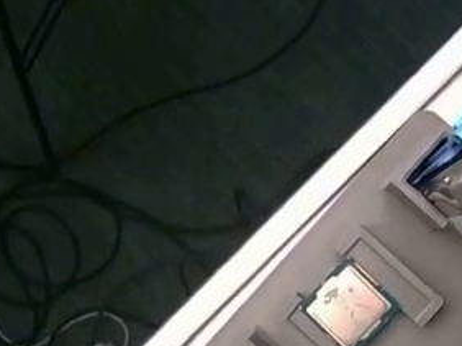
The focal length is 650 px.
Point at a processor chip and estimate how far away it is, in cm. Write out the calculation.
Location: (348, 305)
Endpoints: (324, 282), (374, 331)
Span in the image = sqrt((374 - 324)**2 + (331 - 282)**2) = 70 px
Actual span ~ 3.5 cm
Distance = focal length * actual span / span in the image = 650 * 3.5 / 70 = 32.5 cm
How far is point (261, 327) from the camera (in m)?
0.34
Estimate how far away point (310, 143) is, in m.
1.15
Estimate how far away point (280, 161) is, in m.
1.15
